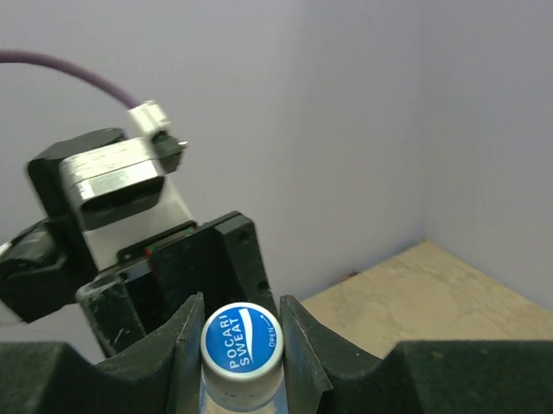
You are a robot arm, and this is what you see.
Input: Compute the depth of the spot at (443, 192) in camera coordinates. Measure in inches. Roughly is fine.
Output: Roughly 34 inches.
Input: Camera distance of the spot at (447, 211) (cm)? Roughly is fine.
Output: About 88 centimeters.
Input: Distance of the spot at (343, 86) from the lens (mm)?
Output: I'd say 744 millimeters.
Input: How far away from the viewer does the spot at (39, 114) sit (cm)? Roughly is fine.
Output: Its depth is about 55 centimeters.
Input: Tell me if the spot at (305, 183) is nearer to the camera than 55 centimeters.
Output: no
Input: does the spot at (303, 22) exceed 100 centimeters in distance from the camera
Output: no
